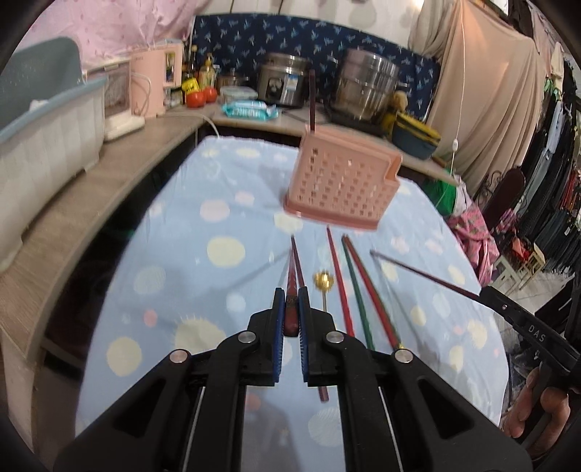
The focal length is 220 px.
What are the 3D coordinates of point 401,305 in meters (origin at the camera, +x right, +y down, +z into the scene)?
(0.166, 0.104, 0.295)

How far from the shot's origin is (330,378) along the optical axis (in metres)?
0.061

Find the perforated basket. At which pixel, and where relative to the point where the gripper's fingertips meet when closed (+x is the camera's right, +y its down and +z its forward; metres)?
(343, 185), offset (0.084, -0.115, 0.214)

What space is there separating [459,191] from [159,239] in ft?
4.288

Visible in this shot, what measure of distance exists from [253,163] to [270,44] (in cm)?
94.9

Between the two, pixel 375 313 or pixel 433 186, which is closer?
pixel 375 313

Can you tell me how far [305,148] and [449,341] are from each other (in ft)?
1.234

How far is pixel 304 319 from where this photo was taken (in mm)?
88

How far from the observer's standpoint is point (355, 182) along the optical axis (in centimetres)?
34.1

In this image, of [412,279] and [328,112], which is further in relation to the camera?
[328,112]

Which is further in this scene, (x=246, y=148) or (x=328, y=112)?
(x=328, y=112)

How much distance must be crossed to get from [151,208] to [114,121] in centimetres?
34.4

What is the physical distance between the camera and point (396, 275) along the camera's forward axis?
336 mm

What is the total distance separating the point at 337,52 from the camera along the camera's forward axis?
88.6 centimetres

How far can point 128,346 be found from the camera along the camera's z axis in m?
0.173

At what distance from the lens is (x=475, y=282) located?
0.373 m

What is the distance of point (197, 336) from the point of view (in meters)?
0.207

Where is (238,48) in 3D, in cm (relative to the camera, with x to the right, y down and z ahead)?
(-28.9, -103.5, 89.0)
